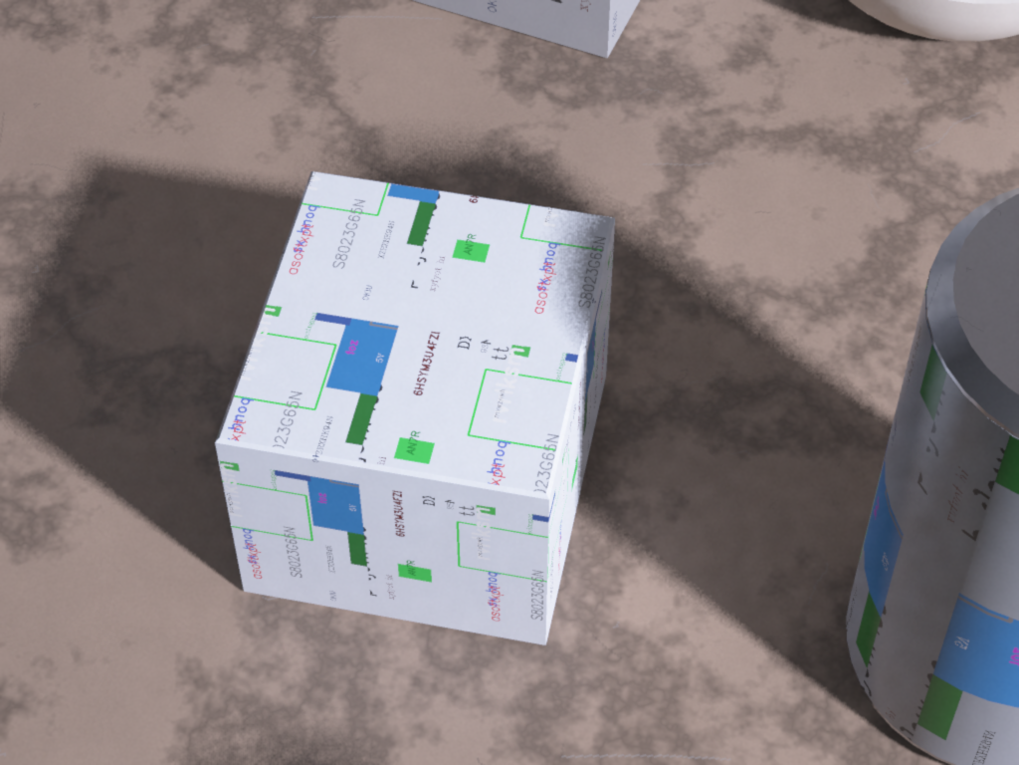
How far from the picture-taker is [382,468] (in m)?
0.428

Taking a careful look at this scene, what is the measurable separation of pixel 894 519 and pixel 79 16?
29.3 centimetres

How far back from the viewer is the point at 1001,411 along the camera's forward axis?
0.361m

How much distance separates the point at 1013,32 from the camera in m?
0.559

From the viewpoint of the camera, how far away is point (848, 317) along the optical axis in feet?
1.727

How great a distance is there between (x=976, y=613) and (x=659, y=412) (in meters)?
0.123

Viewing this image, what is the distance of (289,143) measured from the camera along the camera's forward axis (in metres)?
0.562

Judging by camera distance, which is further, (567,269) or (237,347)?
(237,347)

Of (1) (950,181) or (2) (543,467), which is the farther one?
(1) (950,181)

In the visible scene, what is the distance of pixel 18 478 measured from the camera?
1.633ft

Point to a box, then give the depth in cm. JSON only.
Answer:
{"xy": [420, 405], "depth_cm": 43.6}

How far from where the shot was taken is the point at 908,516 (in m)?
0.405

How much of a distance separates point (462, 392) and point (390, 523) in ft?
0.103

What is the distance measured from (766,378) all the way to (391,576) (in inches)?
4.42

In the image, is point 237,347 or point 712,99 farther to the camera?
point 712,99

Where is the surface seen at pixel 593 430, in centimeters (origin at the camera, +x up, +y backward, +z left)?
(-1.1, -50.4, -2.0)

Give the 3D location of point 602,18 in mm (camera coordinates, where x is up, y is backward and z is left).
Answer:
(97, -569, -25)

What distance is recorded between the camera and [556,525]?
0.449 m
